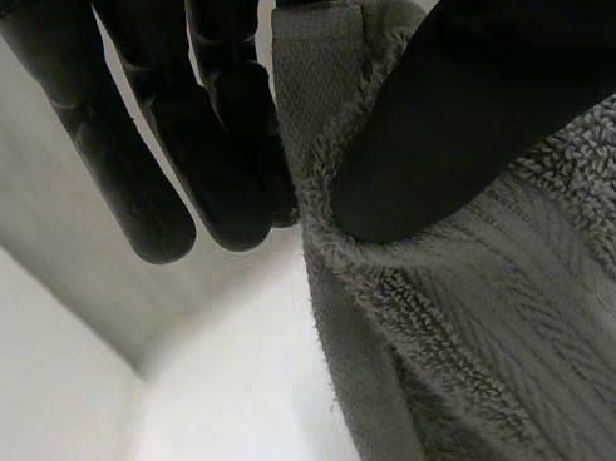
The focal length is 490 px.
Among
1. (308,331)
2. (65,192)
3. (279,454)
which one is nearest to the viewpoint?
(279,454)

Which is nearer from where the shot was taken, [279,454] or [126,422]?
[279,454]

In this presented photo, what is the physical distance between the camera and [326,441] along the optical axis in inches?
13.42

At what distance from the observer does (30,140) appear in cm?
56.7

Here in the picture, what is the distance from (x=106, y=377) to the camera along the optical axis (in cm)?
57.9

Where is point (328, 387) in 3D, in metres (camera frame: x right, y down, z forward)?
(0.016, 0.126, 0.387)

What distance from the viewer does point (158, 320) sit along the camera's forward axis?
0.66m

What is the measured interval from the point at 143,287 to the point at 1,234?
0.18 m

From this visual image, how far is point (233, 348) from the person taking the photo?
0.54 m

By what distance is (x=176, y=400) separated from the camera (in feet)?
1.75

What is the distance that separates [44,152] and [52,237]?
0.10 metres

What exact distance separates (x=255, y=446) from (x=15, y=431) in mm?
210

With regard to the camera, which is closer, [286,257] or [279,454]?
[279,454]

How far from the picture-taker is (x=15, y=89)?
1.800 ft

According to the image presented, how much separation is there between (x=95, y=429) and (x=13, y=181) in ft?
1.00

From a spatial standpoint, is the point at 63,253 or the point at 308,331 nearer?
the point at 308,331

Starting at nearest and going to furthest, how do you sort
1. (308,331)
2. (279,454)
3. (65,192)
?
1. (279,454)
2. (308,331)
3. (65,192)

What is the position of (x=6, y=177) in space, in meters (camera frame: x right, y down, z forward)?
(-0.356, -0.063, 0.572)

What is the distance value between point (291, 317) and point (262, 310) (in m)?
0.07

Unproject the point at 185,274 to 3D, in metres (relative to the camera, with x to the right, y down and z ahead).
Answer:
(-0.164, 0.060, 0.651)

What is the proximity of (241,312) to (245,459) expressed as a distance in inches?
9.39

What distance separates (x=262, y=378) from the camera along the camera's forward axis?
457 mm

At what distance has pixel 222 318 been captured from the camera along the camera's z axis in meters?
0.62
